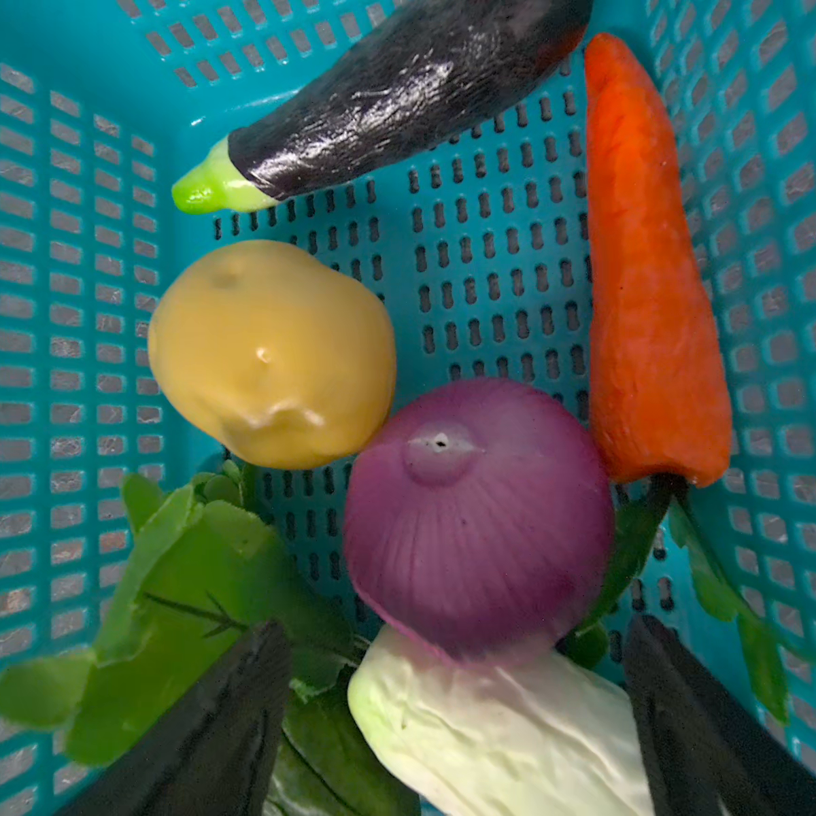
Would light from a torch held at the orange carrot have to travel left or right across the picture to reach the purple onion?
Left
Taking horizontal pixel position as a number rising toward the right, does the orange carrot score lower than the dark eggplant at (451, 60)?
No
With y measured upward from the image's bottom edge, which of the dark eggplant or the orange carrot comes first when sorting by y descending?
The dark eggplant
